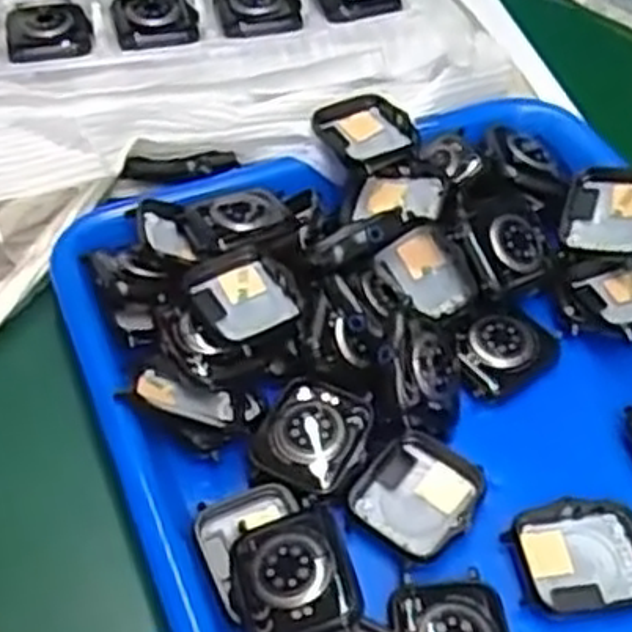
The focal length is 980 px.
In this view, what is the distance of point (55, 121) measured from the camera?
0.418m

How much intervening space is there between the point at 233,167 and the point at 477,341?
135mm

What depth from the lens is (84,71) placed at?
16.91 inches

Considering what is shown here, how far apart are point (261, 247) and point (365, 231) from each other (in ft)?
0.147

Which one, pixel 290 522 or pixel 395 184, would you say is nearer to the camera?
pixel 290 522

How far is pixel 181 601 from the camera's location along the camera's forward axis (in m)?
0.319

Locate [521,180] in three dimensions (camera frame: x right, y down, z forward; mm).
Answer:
(88, -59, 429)

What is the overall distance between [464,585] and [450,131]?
8.19 inches

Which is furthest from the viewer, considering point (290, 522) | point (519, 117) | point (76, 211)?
point (519, 117)

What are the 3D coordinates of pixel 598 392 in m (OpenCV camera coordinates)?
(0.107, 0.029, 0.384)

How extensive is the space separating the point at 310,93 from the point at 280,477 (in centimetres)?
18.4

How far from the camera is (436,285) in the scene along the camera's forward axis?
0.400 metres

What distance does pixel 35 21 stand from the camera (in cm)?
44.6

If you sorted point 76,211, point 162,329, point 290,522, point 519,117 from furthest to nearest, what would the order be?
point 519,117 > point 76,211 > point 162,329 > point 290,522

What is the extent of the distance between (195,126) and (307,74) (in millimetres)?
56

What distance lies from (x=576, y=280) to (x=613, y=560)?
12.0 cm

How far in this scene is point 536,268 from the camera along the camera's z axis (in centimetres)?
40.3

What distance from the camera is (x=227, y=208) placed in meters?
0.410

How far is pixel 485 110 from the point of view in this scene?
45.8 centimetres

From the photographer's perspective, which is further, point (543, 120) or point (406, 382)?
point (543, 120)

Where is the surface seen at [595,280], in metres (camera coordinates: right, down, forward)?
(0.114, -0.015, 0.413)

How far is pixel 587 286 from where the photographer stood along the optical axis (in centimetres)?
41.0

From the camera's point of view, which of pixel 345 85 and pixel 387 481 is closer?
pixel 387 481
